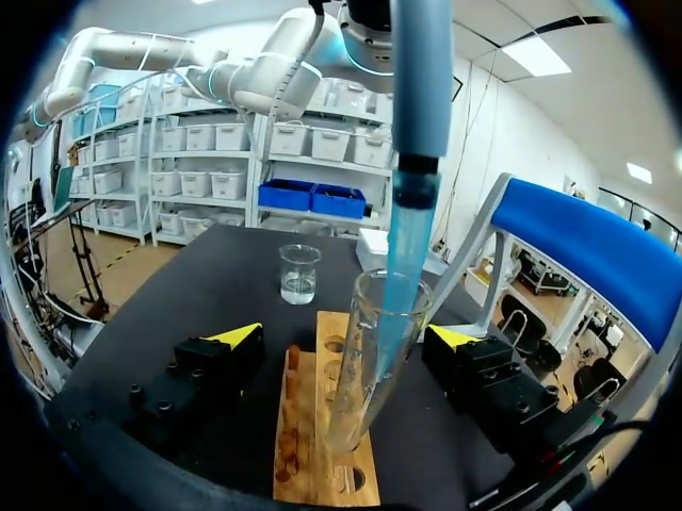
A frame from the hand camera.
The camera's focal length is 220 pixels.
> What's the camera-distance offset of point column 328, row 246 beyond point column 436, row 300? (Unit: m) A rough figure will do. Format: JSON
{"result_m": 0.3}
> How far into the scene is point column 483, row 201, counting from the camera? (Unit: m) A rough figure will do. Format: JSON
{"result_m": 2.4}
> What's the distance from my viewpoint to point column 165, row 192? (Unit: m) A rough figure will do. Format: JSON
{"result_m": 1.5}
